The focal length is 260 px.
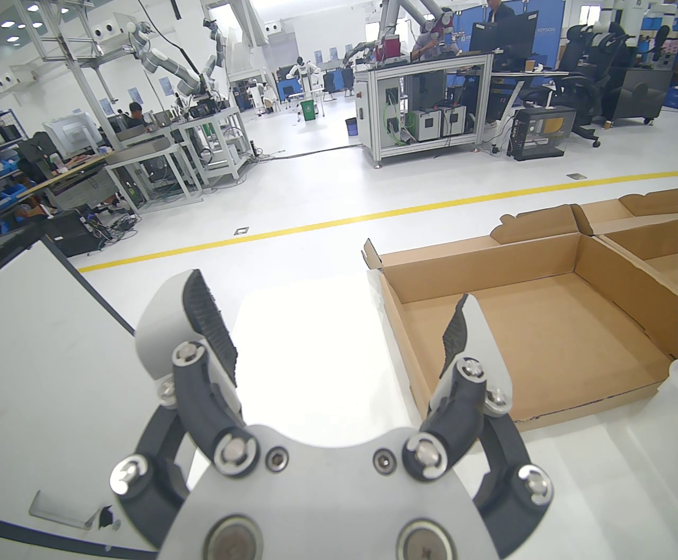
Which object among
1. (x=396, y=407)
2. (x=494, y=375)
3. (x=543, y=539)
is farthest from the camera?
(x=396, y=407)

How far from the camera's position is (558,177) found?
2046 mm

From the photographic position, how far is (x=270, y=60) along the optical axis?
5694 mm

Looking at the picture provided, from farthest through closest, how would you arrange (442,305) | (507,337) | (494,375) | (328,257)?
1. (328,257)
2. (442,305)
3. (507,337)
4. (494,375)

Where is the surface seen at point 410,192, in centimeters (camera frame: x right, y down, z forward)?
(71.9, -82.1, 227.1)

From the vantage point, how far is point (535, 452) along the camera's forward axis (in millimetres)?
227

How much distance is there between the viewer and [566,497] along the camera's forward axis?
7.69 inches

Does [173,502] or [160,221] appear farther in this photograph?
[160,221]

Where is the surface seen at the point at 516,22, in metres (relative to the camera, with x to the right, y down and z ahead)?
(1.617, -2.270, 1.939)

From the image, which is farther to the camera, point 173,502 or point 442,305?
point 442,305

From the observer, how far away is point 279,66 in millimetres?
5754

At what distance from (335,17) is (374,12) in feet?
2.767

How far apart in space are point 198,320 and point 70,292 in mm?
520

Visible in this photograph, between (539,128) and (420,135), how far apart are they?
1114 millimetres

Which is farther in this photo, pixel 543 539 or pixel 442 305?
pixel 442 305

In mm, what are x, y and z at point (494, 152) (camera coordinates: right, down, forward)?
(1753, -1400, 2625)

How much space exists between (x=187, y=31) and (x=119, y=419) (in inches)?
225.85

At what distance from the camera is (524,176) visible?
7.033ft

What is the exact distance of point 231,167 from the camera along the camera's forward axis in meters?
3.250

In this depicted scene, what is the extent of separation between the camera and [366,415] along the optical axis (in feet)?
0.952

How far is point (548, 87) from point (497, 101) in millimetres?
488

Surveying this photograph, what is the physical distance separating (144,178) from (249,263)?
2.834 metres

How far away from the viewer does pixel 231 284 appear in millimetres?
1740
